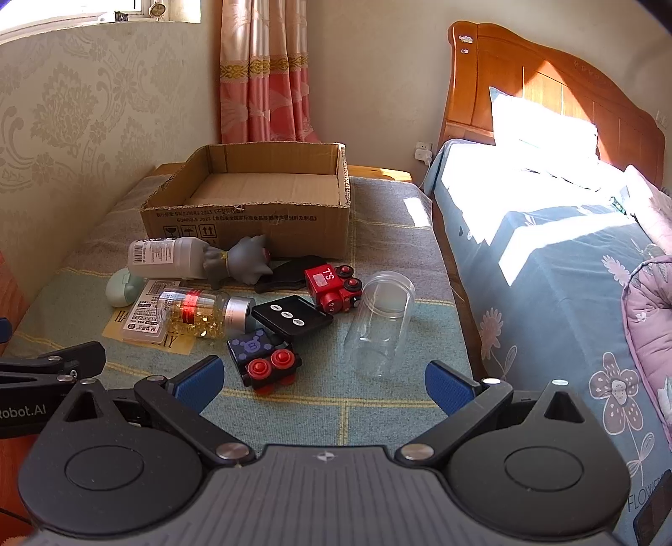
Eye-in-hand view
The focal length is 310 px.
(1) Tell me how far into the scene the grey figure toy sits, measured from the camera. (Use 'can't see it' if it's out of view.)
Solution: Approximately 32.8cm.
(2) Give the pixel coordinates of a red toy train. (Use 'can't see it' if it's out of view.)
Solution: (334, 288)
